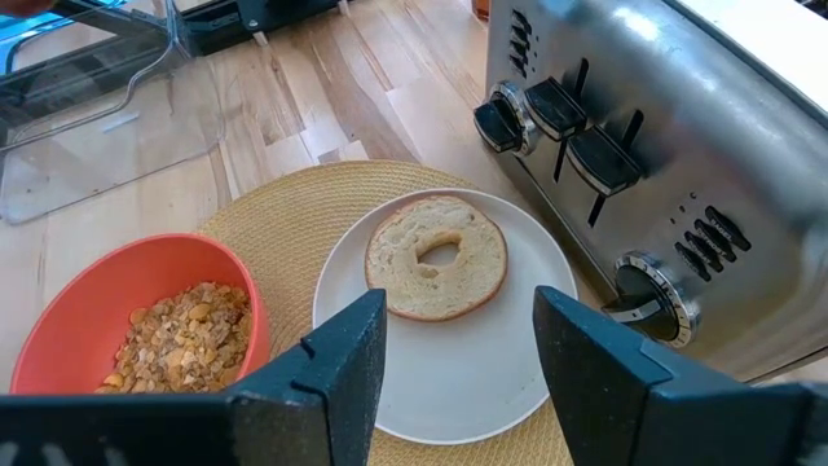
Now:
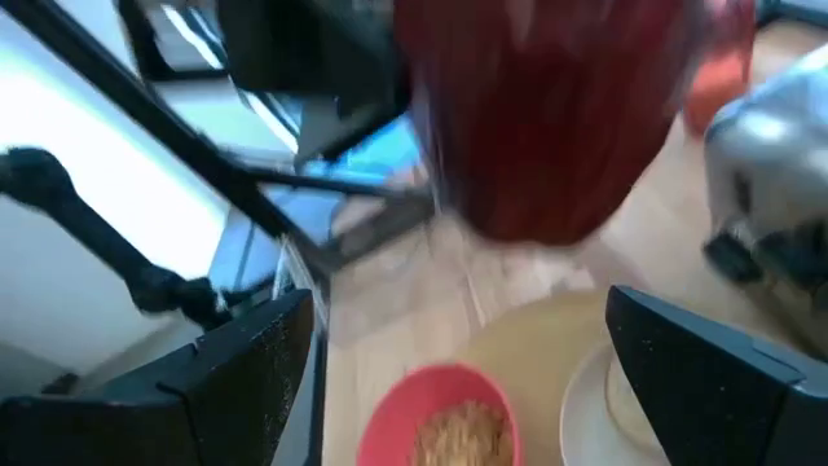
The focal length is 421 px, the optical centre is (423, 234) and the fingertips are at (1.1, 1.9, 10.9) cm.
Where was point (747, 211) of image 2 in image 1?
[522, 73]
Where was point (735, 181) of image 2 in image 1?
[513, 31]
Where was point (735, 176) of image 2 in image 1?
[514, 22]
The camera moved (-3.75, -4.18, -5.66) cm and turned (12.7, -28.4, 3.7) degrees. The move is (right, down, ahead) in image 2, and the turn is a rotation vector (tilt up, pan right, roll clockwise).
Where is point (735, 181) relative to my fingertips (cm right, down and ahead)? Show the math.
Match in image 1: (513, 31)
Lens distortion: small
With the camera's turn undone = (513, 31) rotated by (-12.7, 28.4, -3.7) degrees = (745, 89)
Shift in y = 89 - 181 = -92 px
Pixels from centre = 89 - 234 = -145 px
Depth = (focal length × move down - pixels from centre × move ahead) / shift = (421 × (-4.18) - (-145) × (-5.66)) / (-92) = (-1759.78 - 820.7) / (-92) = -2580.48 / (-92) = 28.0 cm
Right of the camera ≈ 21.1 cm
Down from the camera ≈ -3.5 cm
Offset = (right, down, depth) - fingertips = (21.1, -3.5, 28.0) - (1.1, 1.9, 10.9) = (20.0, -5.4, 17.1) cm
Would the fingertips close on that exact spot? no
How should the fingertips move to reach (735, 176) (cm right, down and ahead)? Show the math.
Match in image 1: (514, 22)
Lens distortion: small
With the camera's turn undone = (514, 22) rotated by (-12.7, 28.4, -3.7) degrees = (744, 79)
Shift in y = 79 - 176 = -97 px
Pixels from centre = 79 - 234 = -155 px
Depth = (focal length × move down - pixels from centre × move ahead) / shift = (421 × (-4.18) - (-155) × (-5.66)) / (-97) = (-1759.78 - 877.3) / (-97) = -2637.08 / (-97) = 27.2 cm
Right of the camera ≈ 20.5 cm
Down from the camera ≈ -3.8 cm
Offset = (right, down, depth) - fingertips = (20.5, -3.8, 27.2) - (1.1, 1.9, 10.9) = (19.4, -5.7, 16.3) cm
Would the fingertips close on that exact spot? no
